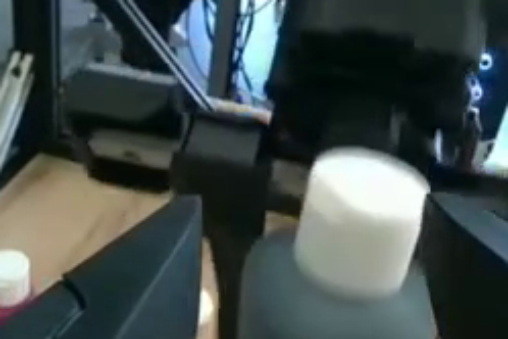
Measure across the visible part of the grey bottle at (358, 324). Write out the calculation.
Actual size ≈ 3.0 cm
Edge pixels: (241, 312), (436, 332)
Size in pixels = √((436 − 241)² + (332 − 312)²) = 196 px
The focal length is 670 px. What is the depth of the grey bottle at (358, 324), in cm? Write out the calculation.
Distance = focal length × actual size ÷ size in pixels = 670 × 3.0 ÷ 196 = 10.3 cm
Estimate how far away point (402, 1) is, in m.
0.165
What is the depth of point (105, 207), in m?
0.604
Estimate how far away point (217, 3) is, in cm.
172.4
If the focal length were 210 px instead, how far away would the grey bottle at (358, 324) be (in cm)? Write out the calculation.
Distance = focal length × actual size ÷ size in pixels = 210 × 3.0 ÷ 196 = 3.2 cm
